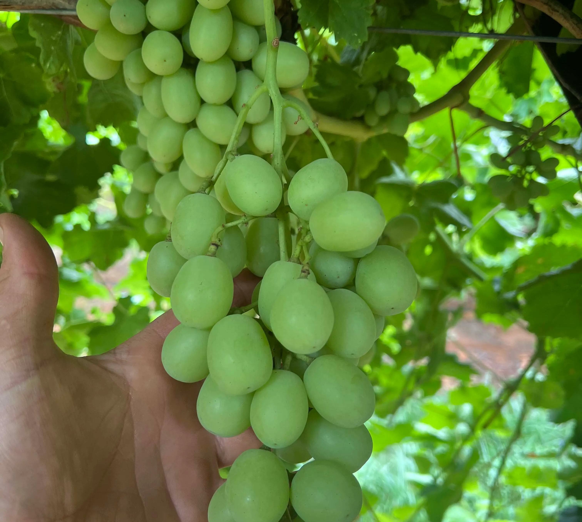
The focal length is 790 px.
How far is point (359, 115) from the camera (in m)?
0.722
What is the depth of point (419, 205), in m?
0.878
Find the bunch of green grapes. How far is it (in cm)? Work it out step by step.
Location: (524, 167)
Edge pixels: (506, 206), (543, 120)
Size in pixels = √((543 - 506)² + (206 - 120)²) = 94 px
Physical size ≈ 9.0 cm
Distance = focal length · physical size / size in pixels = 790 · 9.0 / 94 = 75.6 cm
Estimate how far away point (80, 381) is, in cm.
57.7
